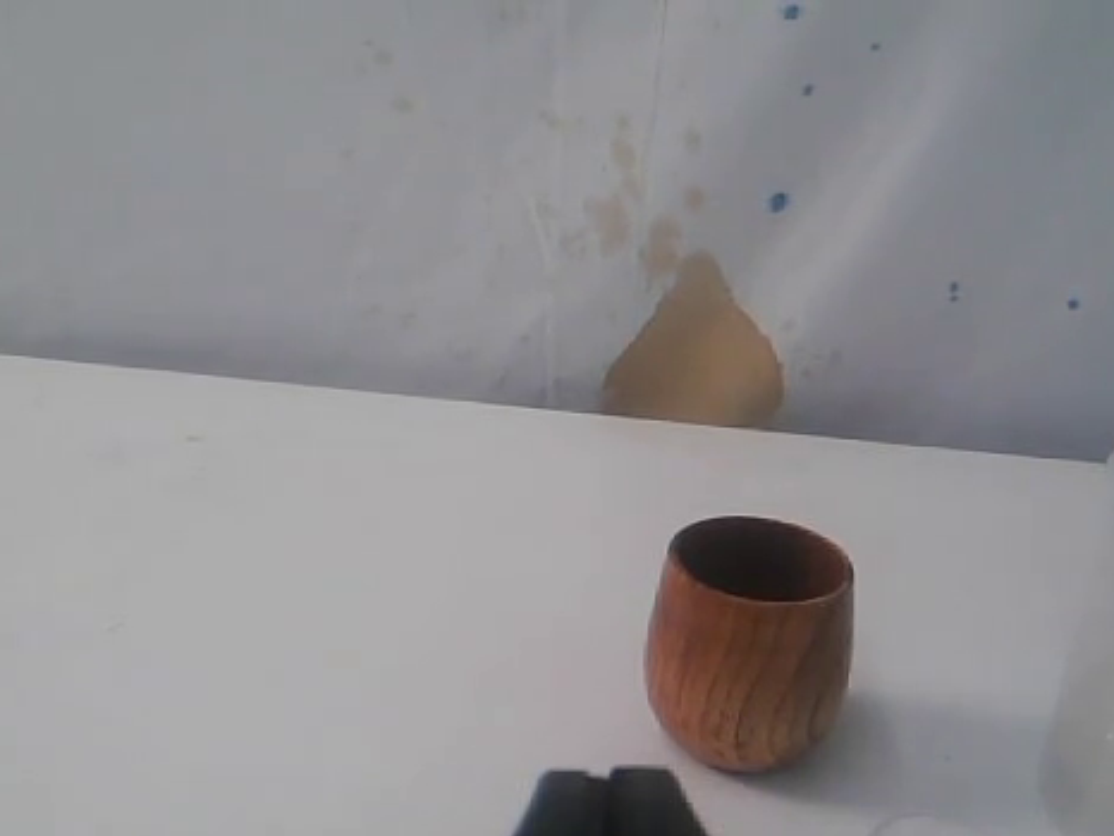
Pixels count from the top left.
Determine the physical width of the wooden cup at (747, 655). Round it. 7 cm
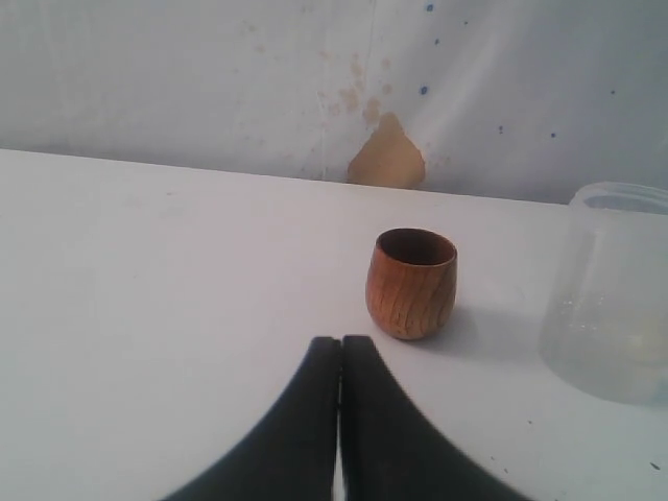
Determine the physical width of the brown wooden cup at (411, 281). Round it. 7 cm
